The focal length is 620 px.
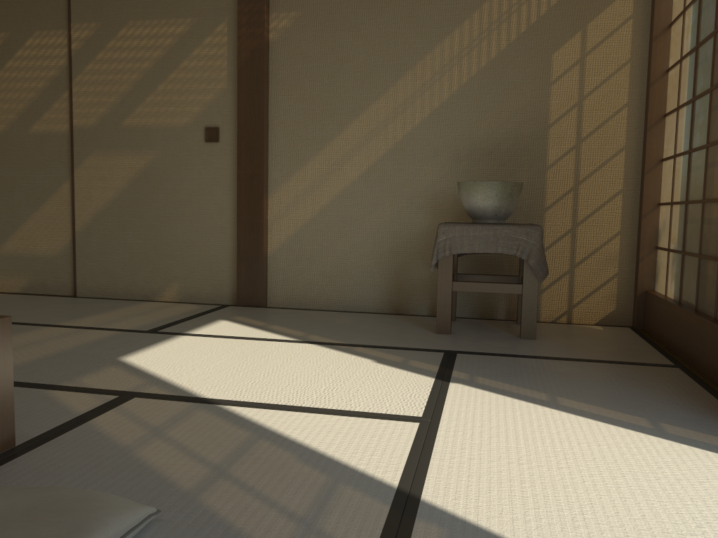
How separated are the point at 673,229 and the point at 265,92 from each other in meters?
2.56

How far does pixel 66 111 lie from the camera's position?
4.43 metres

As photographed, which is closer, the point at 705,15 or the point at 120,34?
the point at 705,15

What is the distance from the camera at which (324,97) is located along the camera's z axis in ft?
13.1

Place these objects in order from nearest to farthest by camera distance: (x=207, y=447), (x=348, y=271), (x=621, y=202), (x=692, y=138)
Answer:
(x=207, y=447), (x=692, y=138), (x=621, y=202), (x=348, y=271)

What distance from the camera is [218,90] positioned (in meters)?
4.16

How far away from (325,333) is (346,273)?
0.87 meters

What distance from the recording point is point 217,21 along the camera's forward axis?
162 inches

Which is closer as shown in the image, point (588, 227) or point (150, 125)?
point (588, 227)

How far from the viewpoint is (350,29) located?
3.93m

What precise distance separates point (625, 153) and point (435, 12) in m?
1.42

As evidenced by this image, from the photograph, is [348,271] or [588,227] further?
[348,271]

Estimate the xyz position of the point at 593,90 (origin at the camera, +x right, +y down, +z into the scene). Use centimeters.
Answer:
(138, -105, 367)

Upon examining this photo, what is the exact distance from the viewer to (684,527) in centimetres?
128

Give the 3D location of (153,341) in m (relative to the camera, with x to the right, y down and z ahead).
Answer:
(-0.99, 0.35, 2.99)

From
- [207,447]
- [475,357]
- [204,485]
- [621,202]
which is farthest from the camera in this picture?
[621,202]

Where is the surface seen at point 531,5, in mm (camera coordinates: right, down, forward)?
(1028, -1570, 3699)

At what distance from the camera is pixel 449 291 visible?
329cm

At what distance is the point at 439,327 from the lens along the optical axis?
3316 millimetres

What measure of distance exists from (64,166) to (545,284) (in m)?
3.43

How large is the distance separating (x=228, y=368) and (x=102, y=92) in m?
2.76

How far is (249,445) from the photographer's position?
66.3 inches

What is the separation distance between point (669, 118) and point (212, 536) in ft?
10.8
